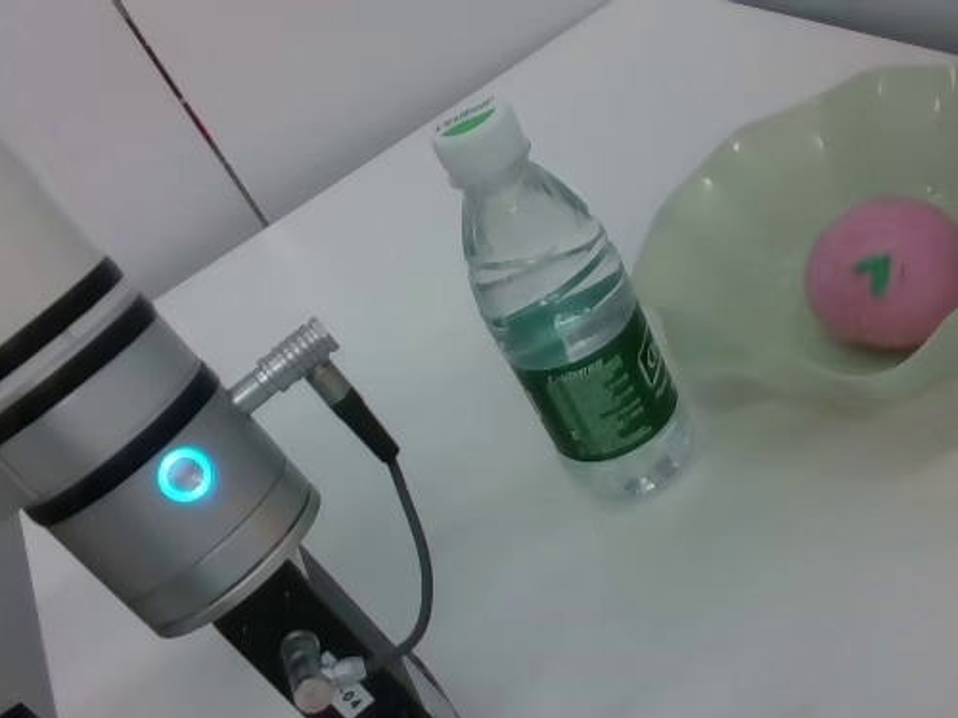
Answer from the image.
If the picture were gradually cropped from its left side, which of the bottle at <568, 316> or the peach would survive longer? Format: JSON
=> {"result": "the peach"}
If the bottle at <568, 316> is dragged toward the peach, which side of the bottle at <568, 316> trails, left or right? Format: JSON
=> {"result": "left"}
